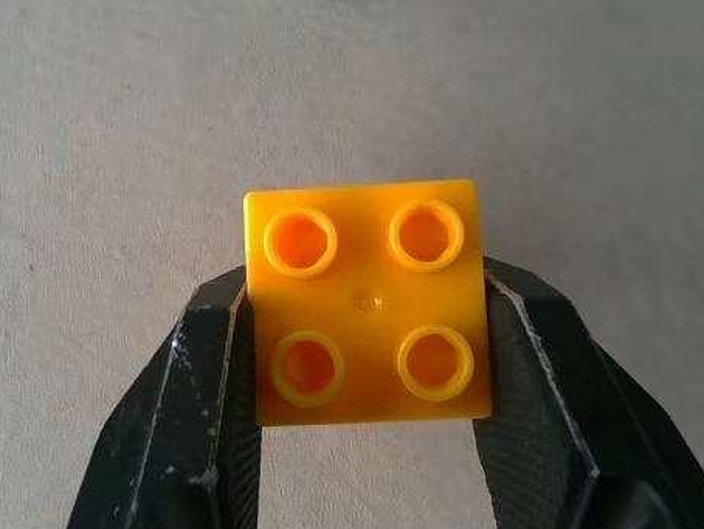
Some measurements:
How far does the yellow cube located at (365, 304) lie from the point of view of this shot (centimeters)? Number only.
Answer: 8.5
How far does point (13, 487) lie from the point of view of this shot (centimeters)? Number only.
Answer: 10.9
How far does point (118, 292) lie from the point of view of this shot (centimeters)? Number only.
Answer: 11.6
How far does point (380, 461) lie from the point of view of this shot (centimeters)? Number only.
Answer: 10.3
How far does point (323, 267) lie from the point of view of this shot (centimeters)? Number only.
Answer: 8.5
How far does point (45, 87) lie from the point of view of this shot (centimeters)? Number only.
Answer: 12.7
